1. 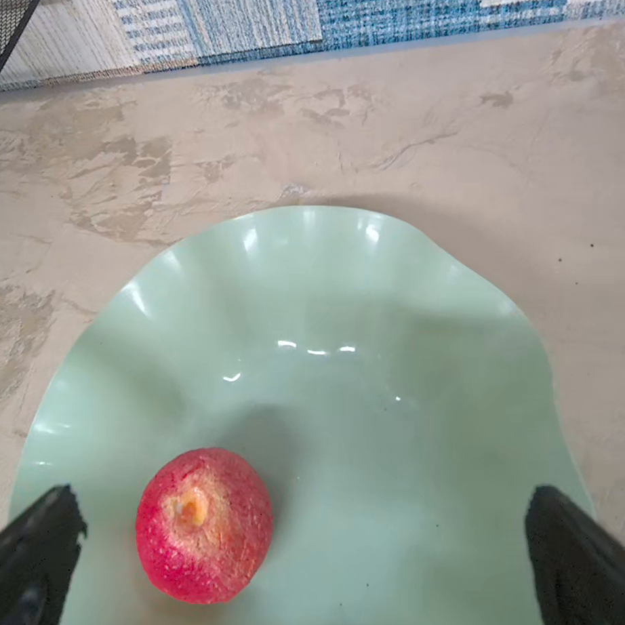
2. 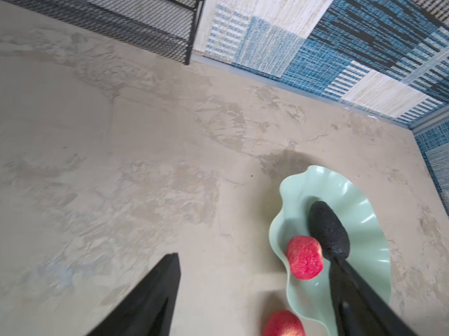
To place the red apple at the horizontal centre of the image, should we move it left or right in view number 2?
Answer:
left
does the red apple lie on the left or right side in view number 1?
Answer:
left
